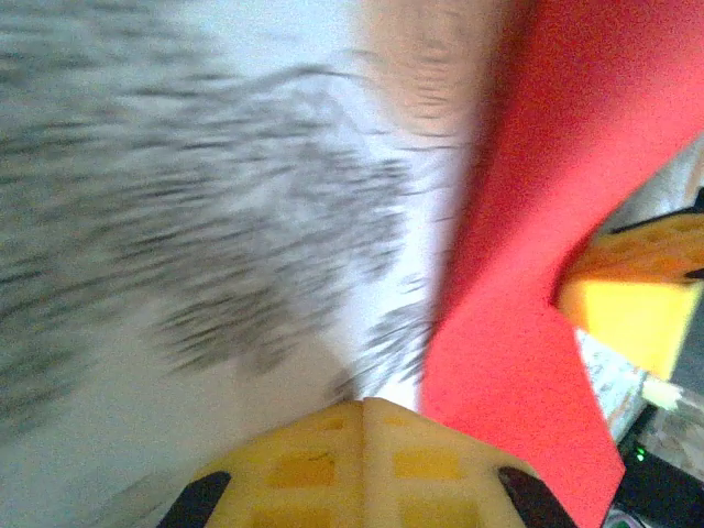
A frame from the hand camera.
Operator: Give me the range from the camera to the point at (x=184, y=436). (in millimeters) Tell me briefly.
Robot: The point at (x=184, y=436) sits 65mm from the camera.
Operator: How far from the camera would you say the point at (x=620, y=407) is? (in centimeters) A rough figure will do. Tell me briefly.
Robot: In camera coordinates, the point at (x=620, y=407) has a depth of 35cm.
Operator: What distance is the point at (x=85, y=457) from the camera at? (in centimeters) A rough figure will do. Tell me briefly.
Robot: Measured from the camera, the point at (x=85, y=457) is 6cm away.
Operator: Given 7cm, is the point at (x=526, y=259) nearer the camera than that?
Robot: no
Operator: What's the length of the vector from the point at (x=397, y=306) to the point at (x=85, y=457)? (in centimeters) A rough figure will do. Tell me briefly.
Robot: The distance from the point at (x=397, y=306) to the point at (x=85, y=457) is 6cm.
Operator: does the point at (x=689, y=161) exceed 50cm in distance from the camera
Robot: no
